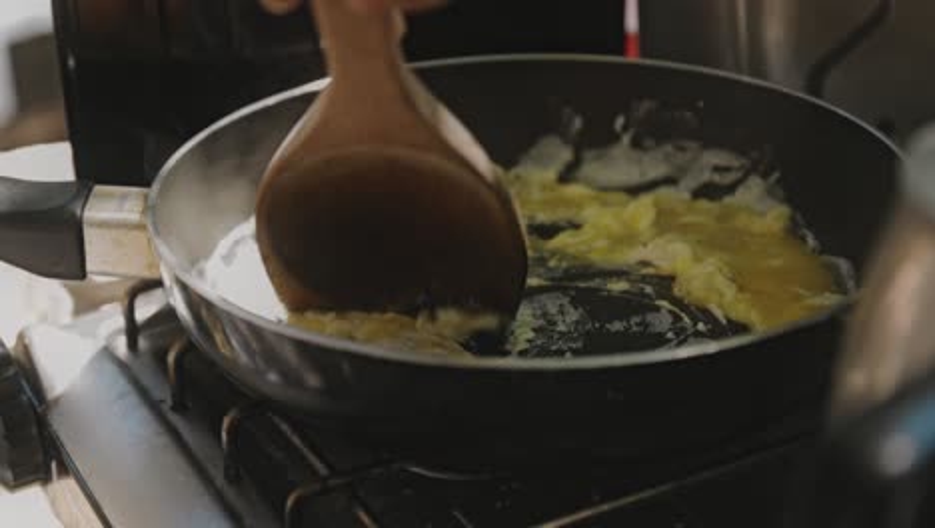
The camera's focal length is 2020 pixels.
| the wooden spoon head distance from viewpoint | 68.8cm |
